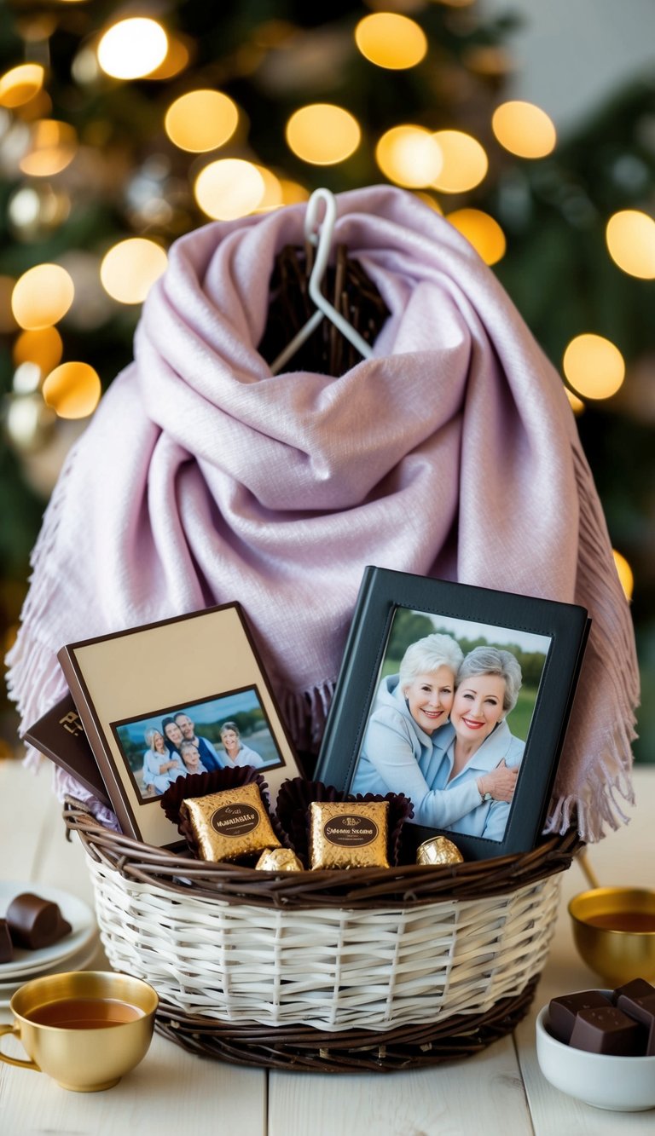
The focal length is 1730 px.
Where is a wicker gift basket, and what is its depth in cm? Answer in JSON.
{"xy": [329, 950], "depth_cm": 121.5}
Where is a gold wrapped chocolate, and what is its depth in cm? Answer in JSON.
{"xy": [230, 822], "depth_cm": 127.0}
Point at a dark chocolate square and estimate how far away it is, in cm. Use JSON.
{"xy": [607, 1033], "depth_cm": 119.3}
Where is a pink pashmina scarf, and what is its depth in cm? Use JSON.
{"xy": [333, 477], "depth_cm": 147.0}
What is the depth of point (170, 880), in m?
1.23
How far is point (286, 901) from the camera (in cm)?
118.8
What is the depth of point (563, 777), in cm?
135.8
